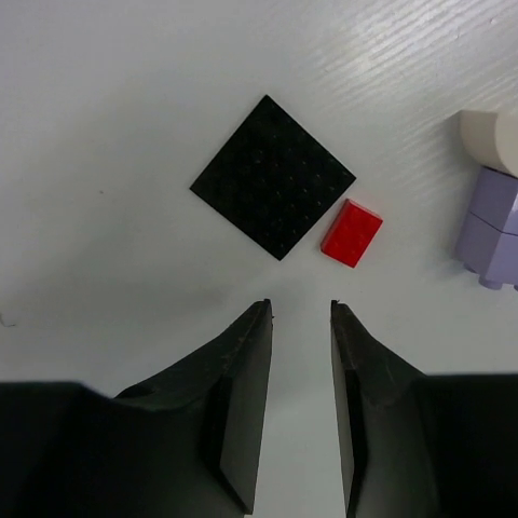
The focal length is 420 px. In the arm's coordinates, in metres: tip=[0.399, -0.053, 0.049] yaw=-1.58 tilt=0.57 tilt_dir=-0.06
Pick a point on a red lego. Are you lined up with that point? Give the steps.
Red lego: at (354, 227)
Going straight down, the gripper lands at: (300, 274)
Gap right in the image ≈ 0.023 m
Gap up in the image ≈ 0.022 m
Image right, in the arm's axes = (cos(yaw), sin(yaw)) = (cos(-1.58), sin(-1.58)) = (-0.009, -1.000)
Image up, in the arm's axes = (-sin(yaw), cos(yaw)) = (1.000, -0.009)
Move = gap right · image right + gap up · image up = 0.023 · (-0.009, -1.000) + 0.022 · (1.000, -0.009) = (0.022, -0.023) m
Target = tip + move = (0.399, -0.053) + (0.022, -0.023) = (0.421, -0.076) m
Length of the move = √(0.022² + (-0.023)²) = 0.032 m
Lined up (within 0.02 m)? 0.032 ≥ 0.02, so no
